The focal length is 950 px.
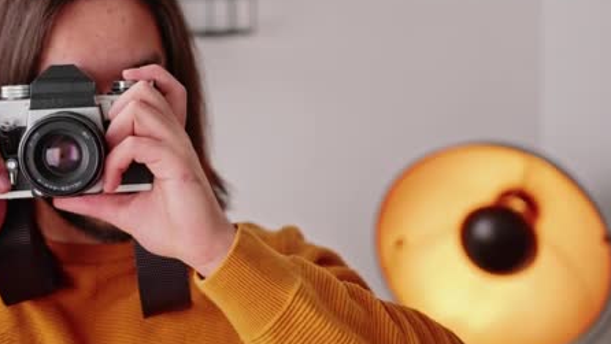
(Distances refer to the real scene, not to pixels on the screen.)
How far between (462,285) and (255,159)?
1.58 feet

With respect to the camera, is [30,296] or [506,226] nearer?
[30,296]

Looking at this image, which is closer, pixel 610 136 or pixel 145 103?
pixel 145 103

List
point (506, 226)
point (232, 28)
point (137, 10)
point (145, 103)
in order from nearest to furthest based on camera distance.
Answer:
point (145, 103), point (137, 10), point (506, 226), point (232, 28)

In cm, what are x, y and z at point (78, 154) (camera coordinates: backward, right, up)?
(-80, -19, 2)

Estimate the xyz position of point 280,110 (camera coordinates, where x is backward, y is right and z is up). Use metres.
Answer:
(-1.79, -0.05, 0.12)

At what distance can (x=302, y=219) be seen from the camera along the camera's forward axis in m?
1.84

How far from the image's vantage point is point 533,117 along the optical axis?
2.03 metres

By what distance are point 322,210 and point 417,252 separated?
37cm

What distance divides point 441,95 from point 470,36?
0.13 metres

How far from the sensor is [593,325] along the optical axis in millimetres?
1512

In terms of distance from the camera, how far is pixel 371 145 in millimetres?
1888

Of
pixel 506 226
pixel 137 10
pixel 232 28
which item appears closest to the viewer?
pixel 137 10

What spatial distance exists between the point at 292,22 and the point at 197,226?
3.37 ft

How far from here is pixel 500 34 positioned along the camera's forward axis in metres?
1.97

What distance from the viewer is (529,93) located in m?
2.01

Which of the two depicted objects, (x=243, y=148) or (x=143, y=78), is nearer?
(x=143, y=78)

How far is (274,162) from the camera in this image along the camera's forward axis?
5.92 ft

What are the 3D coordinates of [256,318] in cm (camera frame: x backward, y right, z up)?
(-80, -4, -12)

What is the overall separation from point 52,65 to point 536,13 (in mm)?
1338

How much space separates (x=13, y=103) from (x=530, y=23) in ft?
4.59

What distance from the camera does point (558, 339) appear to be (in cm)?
151

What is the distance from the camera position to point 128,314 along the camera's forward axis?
961mm
